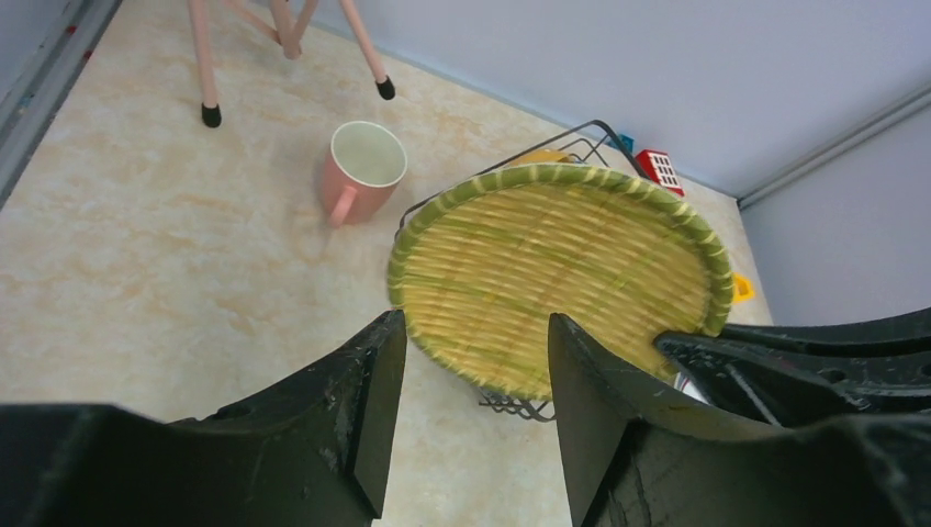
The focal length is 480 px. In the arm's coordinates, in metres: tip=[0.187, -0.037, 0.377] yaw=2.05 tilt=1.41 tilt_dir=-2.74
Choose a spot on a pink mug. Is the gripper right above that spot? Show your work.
Pink mug: pixel (367, 158)
Where the gripper would land: (294, 462)
Gap right in the image ≈ 0.011 m
Gap up in the image ≈ 0.310 m
Image right, in the arm's axes = (cos(yaw), sin(yaw)) = (cos(2.05), sin(2.05)) = (-0.461, 0.887)
Image up, in the arm's axes = (-sin(yaw), cos(yaw)) = (-0.887, -0.461)
Move = gap right · image right + gap up · image up = 0.011 · (-0.461, 0.887) + 0.310 · (-0.887, -0.461) = (-0.280, -0.133) m
New position = tip + move = (0.187, -0.037) + (-0.280, -0.133) = (-0.093, -0.170) m
Length of the move = √((-0.280)² + (-0.133)²) = 0.310 m
Lined up (within 0.02 m)? 0.310 ≥ 0.02, so no
